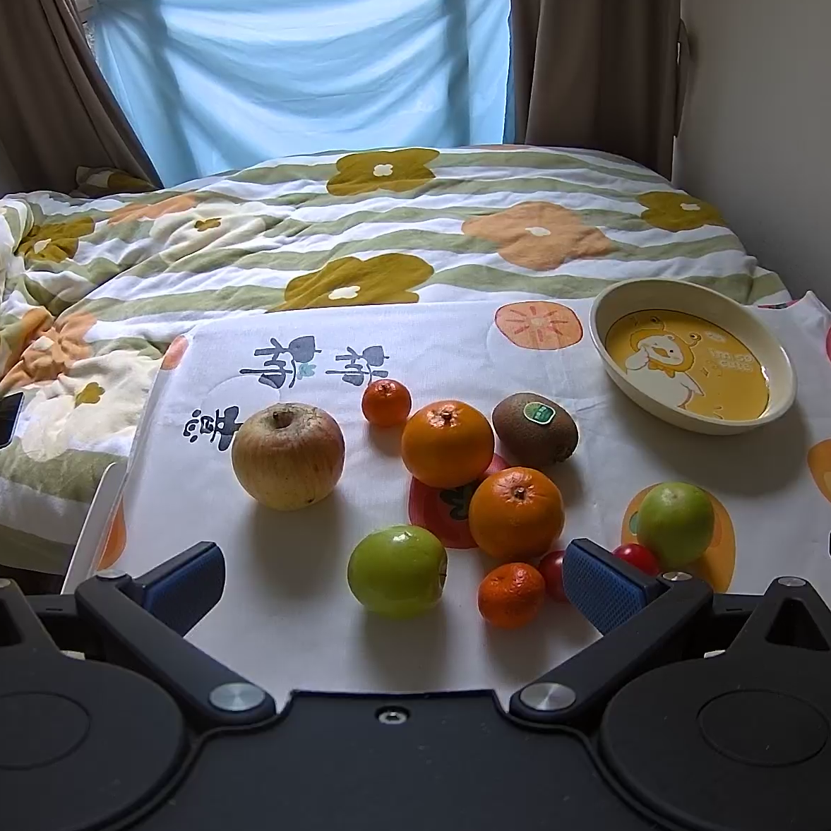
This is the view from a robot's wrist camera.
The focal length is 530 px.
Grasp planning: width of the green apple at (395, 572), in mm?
54 mm

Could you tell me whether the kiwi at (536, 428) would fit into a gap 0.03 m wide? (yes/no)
no

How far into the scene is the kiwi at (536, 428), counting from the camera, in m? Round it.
It's 0.34 m away.

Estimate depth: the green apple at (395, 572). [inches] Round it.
Roughly 11 in.

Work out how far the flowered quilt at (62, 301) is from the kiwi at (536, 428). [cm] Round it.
I'd say 105 cm.

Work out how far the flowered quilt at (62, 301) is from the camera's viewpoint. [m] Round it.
Somewhere near 0.95 m.

